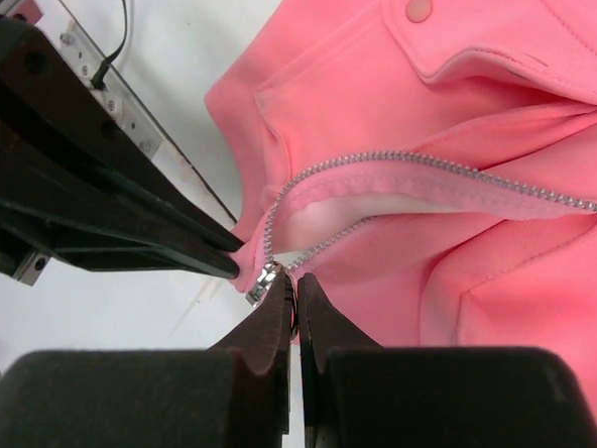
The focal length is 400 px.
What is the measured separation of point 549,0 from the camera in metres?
0.181

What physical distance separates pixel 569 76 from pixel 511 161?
4.2 centimetres

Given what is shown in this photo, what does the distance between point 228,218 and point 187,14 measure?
0.181 metres

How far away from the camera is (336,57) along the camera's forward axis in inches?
9.79

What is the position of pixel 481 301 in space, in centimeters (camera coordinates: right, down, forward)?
(9.1, 3.8, 19.6)

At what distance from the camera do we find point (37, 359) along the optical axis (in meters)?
0.035

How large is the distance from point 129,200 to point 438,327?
0.167m

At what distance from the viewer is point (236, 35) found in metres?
0.311

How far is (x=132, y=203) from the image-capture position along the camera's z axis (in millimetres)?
159

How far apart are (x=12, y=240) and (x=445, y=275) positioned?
0.668 feet

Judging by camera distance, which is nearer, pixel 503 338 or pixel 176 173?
pixel 503 338

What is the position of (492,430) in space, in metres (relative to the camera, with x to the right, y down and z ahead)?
(0.015, 0.016, 0.030)

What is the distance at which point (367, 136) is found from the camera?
24.0 cm

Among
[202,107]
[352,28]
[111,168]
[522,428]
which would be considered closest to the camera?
[522,428]

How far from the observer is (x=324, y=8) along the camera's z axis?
0.253 metres

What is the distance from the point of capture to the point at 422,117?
222 millimetres

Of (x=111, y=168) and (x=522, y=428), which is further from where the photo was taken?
(x=111, y=168)

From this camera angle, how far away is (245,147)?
0.980 ft

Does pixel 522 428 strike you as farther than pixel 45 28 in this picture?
No

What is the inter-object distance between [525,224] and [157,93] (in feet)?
1.055

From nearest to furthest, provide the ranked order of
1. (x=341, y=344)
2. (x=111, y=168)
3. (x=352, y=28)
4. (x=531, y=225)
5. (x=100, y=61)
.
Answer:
(x=341, y=344) < (x=111, y=168) < (x=531, y=225) < (x=352, y=28) < (x=100, y=61)

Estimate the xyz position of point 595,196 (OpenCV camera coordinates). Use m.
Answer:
(0.129, -0.012, 0.169)

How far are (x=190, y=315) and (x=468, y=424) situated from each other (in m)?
0.352
